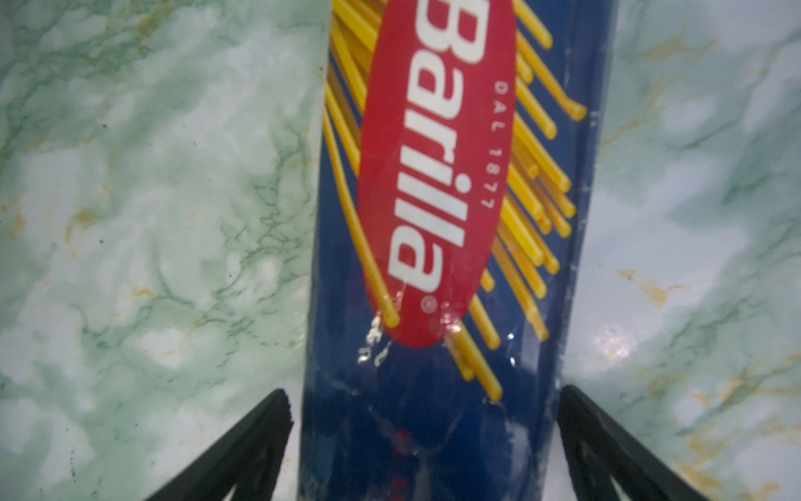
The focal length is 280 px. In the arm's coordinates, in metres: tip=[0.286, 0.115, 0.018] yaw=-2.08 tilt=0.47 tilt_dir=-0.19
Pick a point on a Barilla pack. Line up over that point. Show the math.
Barilla pack: pixel (465, 86)
Where the gripper would land: (420, 392)
Gap right in the picture ≈ 0.015 m
Gap up in the picture ≈ 0.085 m
Picture right, in the arm's axes = (cos(yaw), sin(yaw)) = (cos(-2.08), sin(-2.08)) = (-0.487, -0.873)
Picture up, in the arm's axes = (-sin(yaw), cos(yaw)) = (0.873, -0.487)
Move = gap right × picture right + gap up × picture up = 0.015 × (-0.487, -0.873) + 0.085 × (0.873, -0.487) = (0.067, -0.054) m
New position = tip + move = (0.286, 0.115) + (0.067, -0.054) = (0.353, 0.061) m
Length of the move = √(0.067² + (-0.054)²) = 0.086 m
Lined up before moving (within 0.02 m)? 0.086 ≥ 0.02, so no
